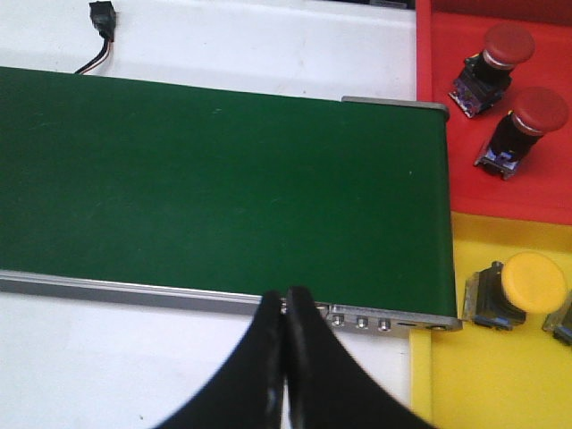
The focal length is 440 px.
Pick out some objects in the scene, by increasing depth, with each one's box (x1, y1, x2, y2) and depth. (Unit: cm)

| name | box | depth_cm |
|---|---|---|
| yellow push button | [501, 252, 567, 314] | 26.9 |
| green metal panel | [0, 68, 456, 316] | 29.8 |
| yellow bin | [410, 213, 572, 429] | 31.7 |
| red push button | [513, 87, 568, 134] | 32.1 |
| red push button | [484, 22, 535, 65] | 34.5 |
| black cable connector | [75, 1, 116, 74] | 42.4 |

